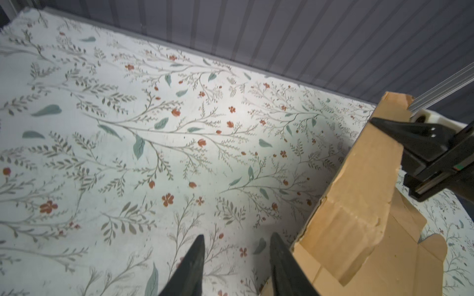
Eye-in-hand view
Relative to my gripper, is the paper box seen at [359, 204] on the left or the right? Right
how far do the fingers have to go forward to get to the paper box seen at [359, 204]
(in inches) 1.7 inches
